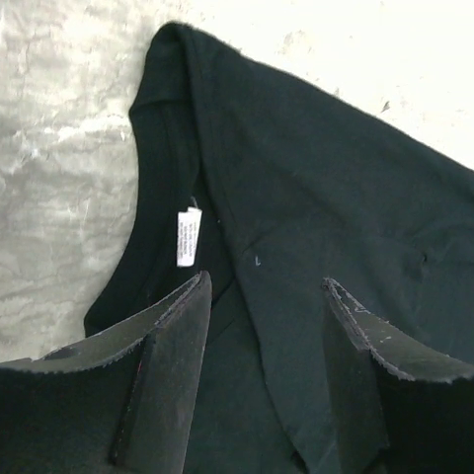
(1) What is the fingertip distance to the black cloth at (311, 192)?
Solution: 0.151 metres
